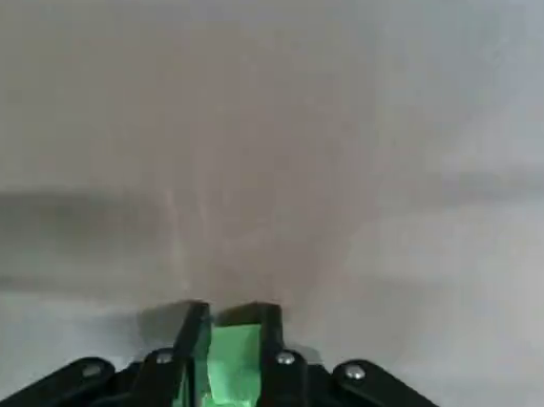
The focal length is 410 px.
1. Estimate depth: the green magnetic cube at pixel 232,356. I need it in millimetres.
about 144mm
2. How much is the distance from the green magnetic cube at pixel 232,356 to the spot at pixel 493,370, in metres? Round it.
about 0.10m
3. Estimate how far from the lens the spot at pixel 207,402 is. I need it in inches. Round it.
about 6in
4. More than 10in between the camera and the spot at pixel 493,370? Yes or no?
no
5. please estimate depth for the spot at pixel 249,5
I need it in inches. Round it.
about 5in
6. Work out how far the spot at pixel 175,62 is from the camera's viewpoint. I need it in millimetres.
about 123mm
